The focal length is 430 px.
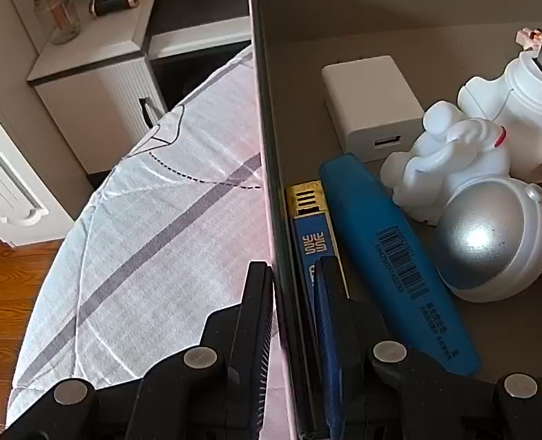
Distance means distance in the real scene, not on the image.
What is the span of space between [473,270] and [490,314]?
32 mm

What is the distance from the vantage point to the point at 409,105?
0.18 meters

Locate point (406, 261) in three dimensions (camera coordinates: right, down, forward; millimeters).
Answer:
(46, 15, 142)

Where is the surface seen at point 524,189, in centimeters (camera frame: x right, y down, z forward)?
(8.1, -0.8, 11.9)

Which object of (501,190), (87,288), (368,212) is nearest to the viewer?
(501,190)

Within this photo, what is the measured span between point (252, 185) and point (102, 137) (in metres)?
0.94

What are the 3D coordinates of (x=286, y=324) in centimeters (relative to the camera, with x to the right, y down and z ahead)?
(0.4, 2.7, 10.6)

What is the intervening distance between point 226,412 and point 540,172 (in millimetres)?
151

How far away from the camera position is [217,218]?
7.33 inches

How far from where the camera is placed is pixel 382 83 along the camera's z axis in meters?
0.19

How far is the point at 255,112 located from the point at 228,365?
6.51 inches

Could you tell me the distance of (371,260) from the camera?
0.479ft

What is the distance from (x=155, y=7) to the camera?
957mm

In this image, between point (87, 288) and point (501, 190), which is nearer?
point (501, 190)

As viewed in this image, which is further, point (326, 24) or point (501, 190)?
point (326, 24)

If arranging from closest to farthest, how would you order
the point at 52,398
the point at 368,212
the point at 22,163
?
1. the point at 52,398
2. the point at 368,212
3. the point at 22,163

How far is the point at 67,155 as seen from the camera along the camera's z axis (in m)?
1.01

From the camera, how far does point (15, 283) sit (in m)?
1.03

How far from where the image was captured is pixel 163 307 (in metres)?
0.17

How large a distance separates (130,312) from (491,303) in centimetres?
14.0

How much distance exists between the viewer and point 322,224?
0.488 feet

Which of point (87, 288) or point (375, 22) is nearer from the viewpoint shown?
point (87, 288)

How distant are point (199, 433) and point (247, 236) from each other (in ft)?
0.37
